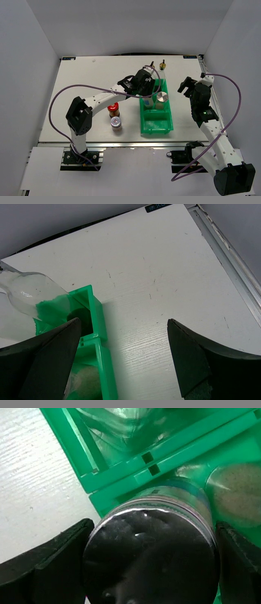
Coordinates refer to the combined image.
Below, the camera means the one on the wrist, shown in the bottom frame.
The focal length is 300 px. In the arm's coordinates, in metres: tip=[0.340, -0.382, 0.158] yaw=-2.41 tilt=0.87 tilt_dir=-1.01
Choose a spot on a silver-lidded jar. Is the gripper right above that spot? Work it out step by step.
Silver-lidded jar: at (150, 600)
Spot straight below the gripper: (154, 527)
Error right in the image ≈ -0.007 m
Error up in the image ≈ -0.023 m
Image right, in the arm's axes = (cos(yaw), sin(yaw)) = (cos(-2.41), sin(-2.41)) = (-0.744, -0.668)
Image up, in the arm's axes = (-sin(yaw), cos(yaw)) = (0.668, -0.744)
Move = error right × image right + error up × image up = -0.007 × (-0.744, -0.668) + (-0.023) × (0.668, -0.744) = (-0.010, 0.022) m
New position = tip + move = (0.340, -0.382) + (-0.010, 0.022) = (0.330, -0.360) m
Length of the move = √((-0.010)² + 0.022²) = 0.024 m
Lined up (within 0.02 m)? 0.024 ≥ 0.02, so no
